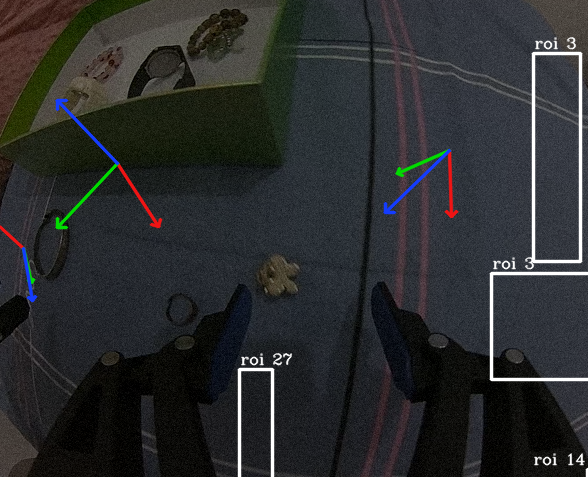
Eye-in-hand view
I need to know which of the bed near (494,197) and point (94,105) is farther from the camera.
Point (94,105).
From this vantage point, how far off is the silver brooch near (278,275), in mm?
145 mm.
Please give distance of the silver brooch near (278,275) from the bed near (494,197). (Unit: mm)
150 mm.
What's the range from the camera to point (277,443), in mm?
129 mm.
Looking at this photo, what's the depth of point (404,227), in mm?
149 mm.
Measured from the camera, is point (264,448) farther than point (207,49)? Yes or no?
No.
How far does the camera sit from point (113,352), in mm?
69 mm.
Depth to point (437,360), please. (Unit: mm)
67 mm.
